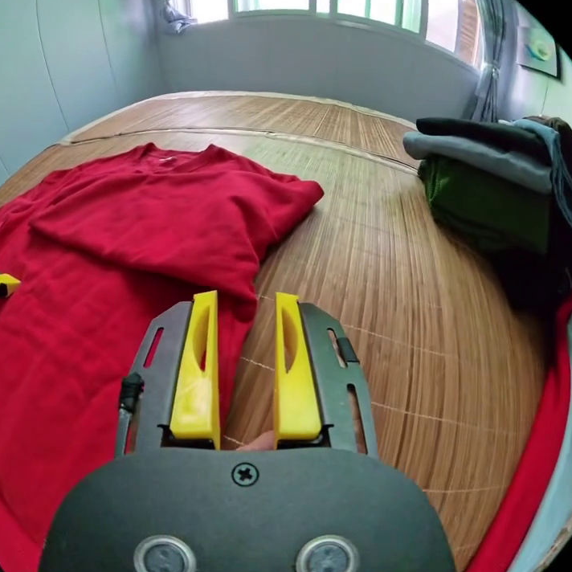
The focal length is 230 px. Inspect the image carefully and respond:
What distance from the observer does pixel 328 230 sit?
0.288 m

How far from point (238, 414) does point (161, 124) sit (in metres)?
0.821

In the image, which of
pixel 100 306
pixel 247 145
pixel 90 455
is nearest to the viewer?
pixel 90 455

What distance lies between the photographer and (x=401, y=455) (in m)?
0.139

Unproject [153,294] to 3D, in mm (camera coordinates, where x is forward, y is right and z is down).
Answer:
(193, -128, 6)

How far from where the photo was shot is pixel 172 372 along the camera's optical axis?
6.8 cm

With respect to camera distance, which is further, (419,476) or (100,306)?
(100,306)

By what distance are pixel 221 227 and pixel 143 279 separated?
97mm

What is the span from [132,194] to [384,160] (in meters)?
0.521

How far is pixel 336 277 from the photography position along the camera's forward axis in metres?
0.244

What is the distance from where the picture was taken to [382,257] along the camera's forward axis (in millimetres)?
270

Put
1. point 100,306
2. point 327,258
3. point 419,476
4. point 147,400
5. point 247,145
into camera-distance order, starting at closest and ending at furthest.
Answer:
point 147,400
point 419,476
point 100,306
point 327,258
point 247,145

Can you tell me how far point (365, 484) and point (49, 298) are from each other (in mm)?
326

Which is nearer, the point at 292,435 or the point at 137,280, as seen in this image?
the point at 292,435

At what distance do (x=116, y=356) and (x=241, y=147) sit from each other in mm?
457

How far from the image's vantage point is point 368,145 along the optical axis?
1.692 feet

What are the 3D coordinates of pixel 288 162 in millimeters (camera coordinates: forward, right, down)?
(395, 10, -233)

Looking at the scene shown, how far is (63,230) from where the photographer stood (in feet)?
0.759

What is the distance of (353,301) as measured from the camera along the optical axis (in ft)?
0.744

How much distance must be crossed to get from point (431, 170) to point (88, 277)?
0.554 metres

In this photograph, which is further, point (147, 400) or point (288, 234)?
point (288, 234)

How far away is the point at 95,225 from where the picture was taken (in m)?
0.242

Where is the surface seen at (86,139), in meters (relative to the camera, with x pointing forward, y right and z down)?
(0.538, -0.735, -0.602)
